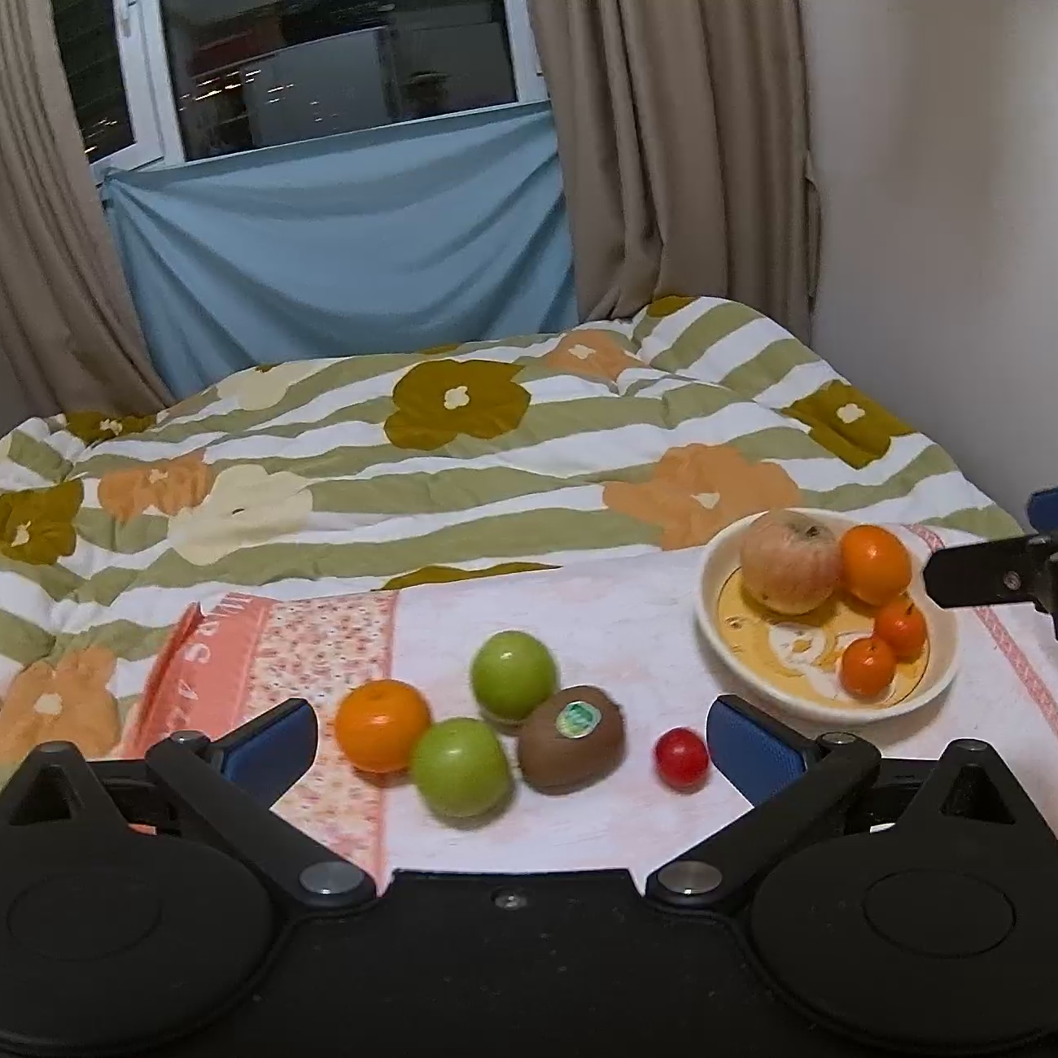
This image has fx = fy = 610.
Input: If the gripper were directly over the orange near (379,725) but should be over the kiwi near (573,740), which way should it shift to correct the error, right or left?
(A) left
(B) right
Output: B
Input: To push the kiwi near (573,740) toward the orange near (379,725), which side of the kiwi near (573,740) does my hand go on, right or left, from the camera's view?
(A) right
(B) left
Output: A
